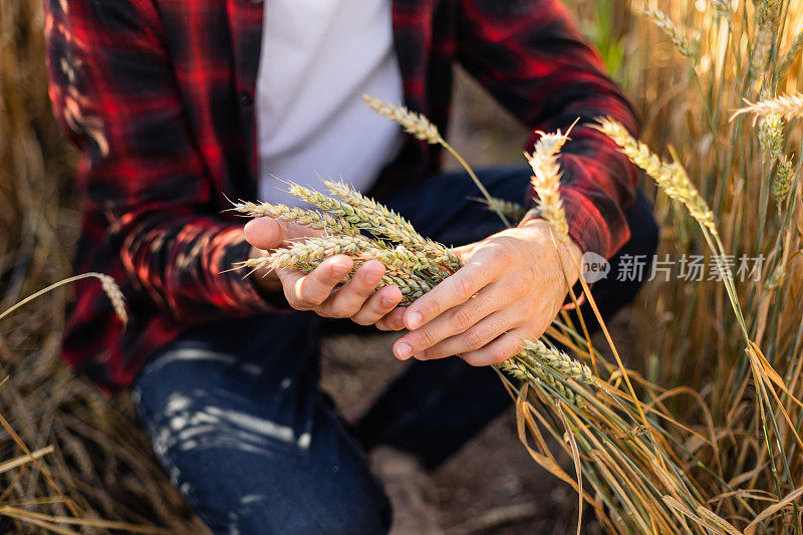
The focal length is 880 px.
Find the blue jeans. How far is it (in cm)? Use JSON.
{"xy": [282, 416], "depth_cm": 94.4}
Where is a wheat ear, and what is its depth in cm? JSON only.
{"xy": [429, 137], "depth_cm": 78.0}
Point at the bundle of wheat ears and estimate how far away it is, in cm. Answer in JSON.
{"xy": [543, 370], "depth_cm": 71.3}
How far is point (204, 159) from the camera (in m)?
0.94
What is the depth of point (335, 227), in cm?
68.8
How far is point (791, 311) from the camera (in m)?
0.81
